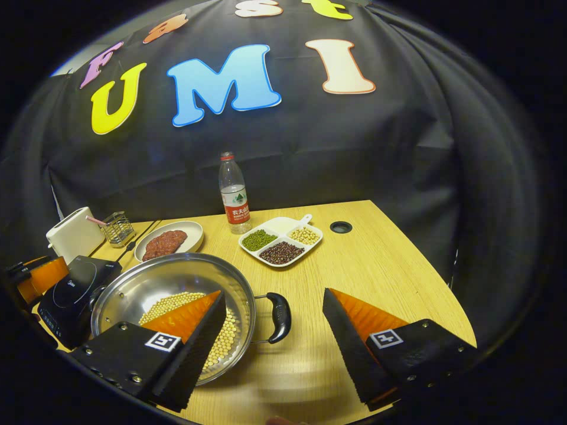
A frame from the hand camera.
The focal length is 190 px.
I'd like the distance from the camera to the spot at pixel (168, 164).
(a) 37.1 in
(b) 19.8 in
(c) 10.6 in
b
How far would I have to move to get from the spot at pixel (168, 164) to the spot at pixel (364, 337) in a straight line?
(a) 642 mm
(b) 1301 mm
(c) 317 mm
a
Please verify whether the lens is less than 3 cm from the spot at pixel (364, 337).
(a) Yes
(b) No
b
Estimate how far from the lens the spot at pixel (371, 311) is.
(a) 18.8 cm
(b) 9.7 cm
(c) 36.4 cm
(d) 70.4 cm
b
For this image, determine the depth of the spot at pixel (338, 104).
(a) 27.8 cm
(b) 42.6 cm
b
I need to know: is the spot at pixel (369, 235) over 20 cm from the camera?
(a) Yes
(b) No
a
